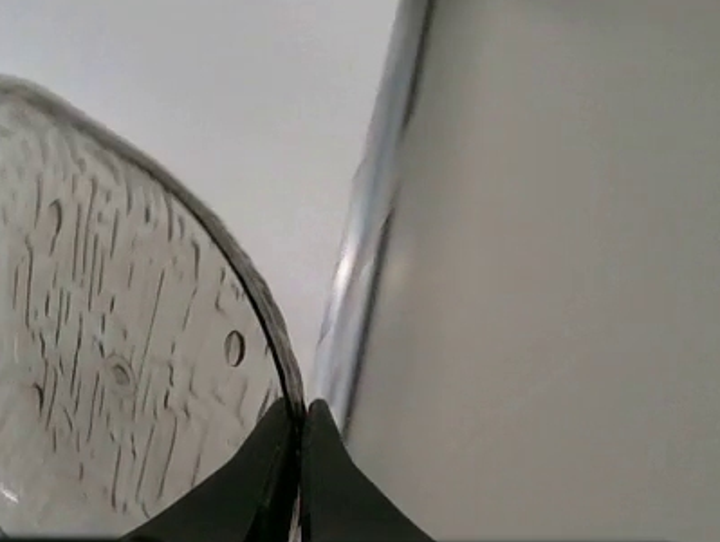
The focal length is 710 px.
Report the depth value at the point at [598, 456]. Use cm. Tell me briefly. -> The point at [598, 456] is at a depth of 27.3cm.
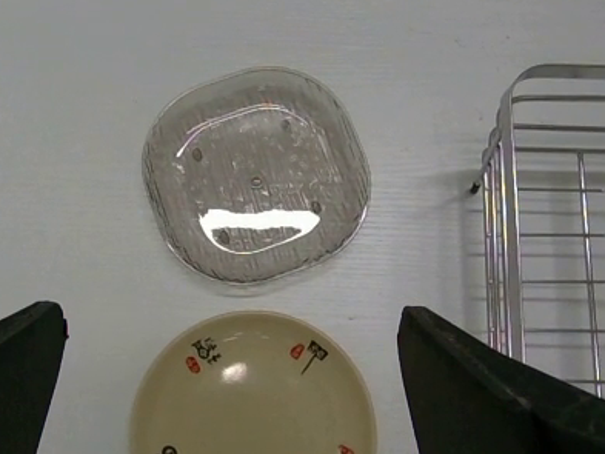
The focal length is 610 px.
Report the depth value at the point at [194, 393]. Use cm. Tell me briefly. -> The point at [194, 393] is at a depth of 37.7cm.
